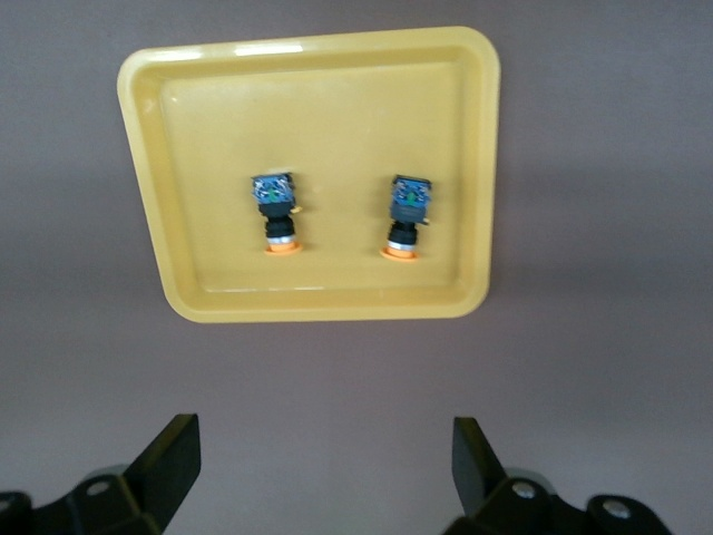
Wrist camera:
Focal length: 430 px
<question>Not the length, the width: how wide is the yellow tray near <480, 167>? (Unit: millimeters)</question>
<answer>334 mm wide.</answer>
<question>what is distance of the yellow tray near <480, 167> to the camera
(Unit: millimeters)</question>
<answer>Roughly 394 mm.</answer>
